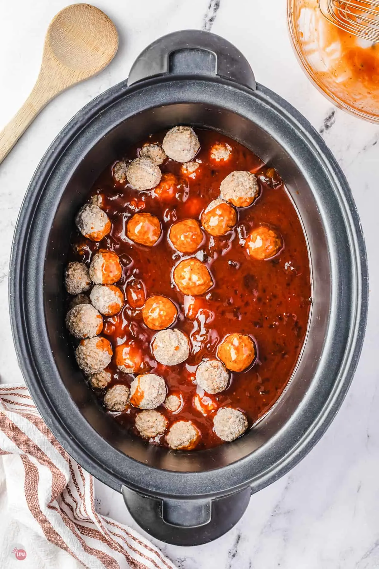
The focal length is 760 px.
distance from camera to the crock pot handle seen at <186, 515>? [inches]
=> 21.8 in.
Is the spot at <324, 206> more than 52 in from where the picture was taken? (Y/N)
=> N.
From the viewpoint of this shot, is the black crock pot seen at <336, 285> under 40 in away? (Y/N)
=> Y.
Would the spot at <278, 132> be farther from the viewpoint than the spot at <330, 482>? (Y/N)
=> N.
